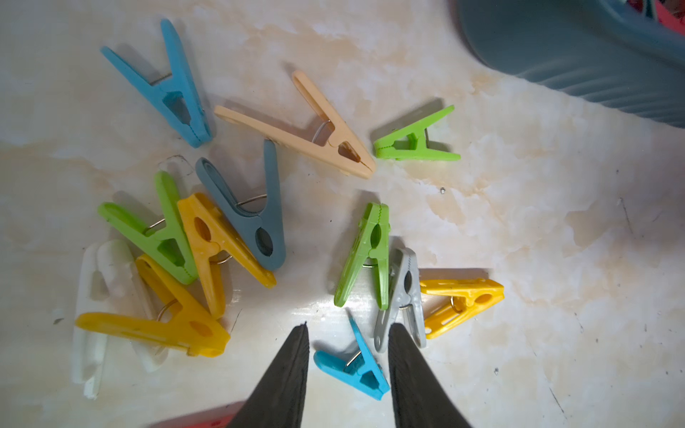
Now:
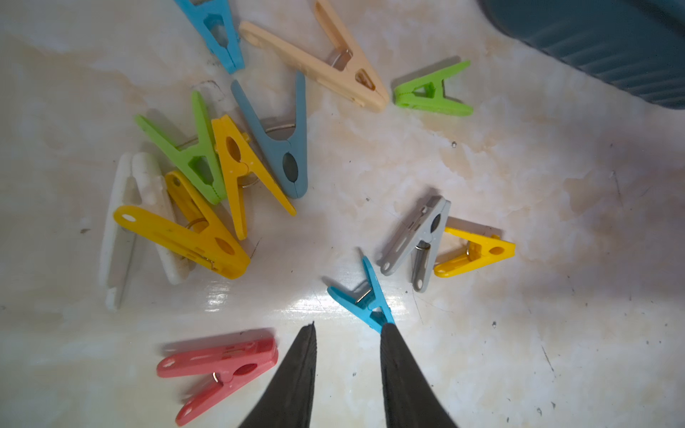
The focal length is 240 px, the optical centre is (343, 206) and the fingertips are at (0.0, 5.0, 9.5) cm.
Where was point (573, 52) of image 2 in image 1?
[567, 86]
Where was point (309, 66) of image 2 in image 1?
[289, 144]
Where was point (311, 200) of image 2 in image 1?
[291, 265]
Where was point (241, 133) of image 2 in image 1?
[209, 212]
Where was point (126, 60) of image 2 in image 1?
[87, 145]
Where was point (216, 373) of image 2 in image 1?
out of view
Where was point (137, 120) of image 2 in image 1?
[100, 210]
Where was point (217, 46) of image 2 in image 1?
[179, 124]
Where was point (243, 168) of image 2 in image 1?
[215, 247]
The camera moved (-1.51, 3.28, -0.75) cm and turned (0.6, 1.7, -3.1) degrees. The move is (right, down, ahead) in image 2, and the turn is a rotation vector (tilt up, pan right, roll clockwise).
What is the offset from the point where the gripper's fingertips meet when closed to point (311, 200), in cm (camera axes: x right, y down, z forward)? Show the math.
In image 1: (291, 265)
Lens distortion: small
Corrected for the turn = (291, 265) rotated by (-0.6, -1.7, 3.1) degrees = (280, 265)
Shift in y = 265 − 200 = 65 px
Pixels from centre = 265 − 206 = 59 px
Depth = (focal length × move down − pixels from centre × move ahead) ÷ shift = (240 × 3.28 − 59 × (-0.75)) ÷ 65 = (787.2 − (-44.25)) ÷ 65 = 831.45 ÷ 65 = 12.8 cm
Right of the camera = (x − centre x) × depth ÷ focal length = (311 − 343) × 12.8 ÷ 240 = -1.7 cm
Down from the camera = (y − centre y) × depth ÷ focal length = (200 − 206) × 12.8 ÷ 240 = -0.3 cm
From the fingertips = (right, down, depth) − fingertips = (-1.7, -0.3, 12.8) − (0.0, 5.0, 9.5) = (-1.7, -5.3, 3.3) cm
Between the fingers? no
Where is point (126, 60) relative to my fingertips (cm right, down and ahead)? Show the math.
In image 1: (87, 145)
Lens distortion: small
Corrected for the turn = (87, 145) rotated by (-0.6, -1.7, 3.1) degrees = (76, 131)
Shift in y = 131 − 60 = 71 px
Pixels from centre = 131 − 206 = -75 px
Depth = (focal length × move down − pixels from centre × move ahead) ÷ shift = (240 × 3.28 − (-75) × (-0.75)) ÷ 71 = (787.2 − 56.25) ÷ 71 = 730.95 ÷ 71 = 10.3 cm
Right of the camera ≈ -9.4 cm
Down from the camera ≈ -5.9 cm
From the fingertips = (right, down, depth) − fingertips = (-9.4, -5.9, 10.3) − (0.0, 5.0, 9.5) = (-9.4, -10.9, 0.8) cm
Between the fingers? no
